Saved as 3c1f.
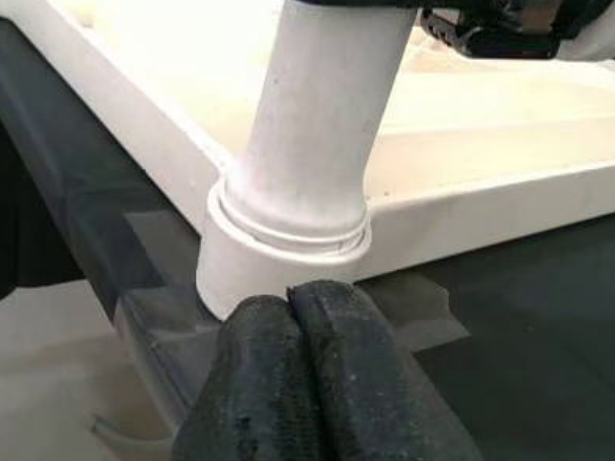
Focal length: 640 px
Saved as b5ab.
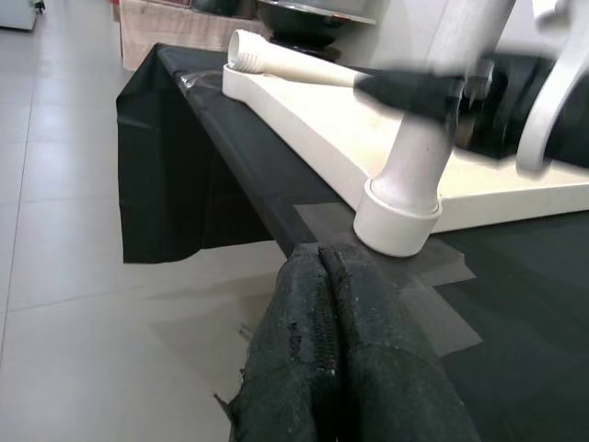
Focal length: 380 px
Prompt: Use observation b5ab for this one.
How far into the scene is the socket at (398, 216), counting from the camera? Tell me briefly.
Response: Estimated at 0.251m.

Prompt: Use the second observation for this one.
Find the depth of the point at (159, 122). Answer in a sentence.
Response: I'd say 0.754m.

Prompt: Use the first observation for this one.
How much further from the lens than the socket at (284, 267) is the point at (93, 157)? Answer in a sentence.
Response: The point at (93, 157) sits 0.100m further back.

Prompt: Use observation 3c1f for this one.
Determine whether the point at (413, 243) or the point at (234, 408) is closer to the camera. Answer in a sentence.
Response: The point at (234, 408) is in front.

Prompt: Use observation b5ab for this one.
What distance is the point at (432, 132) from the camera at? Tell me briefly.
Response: About 0.216m.

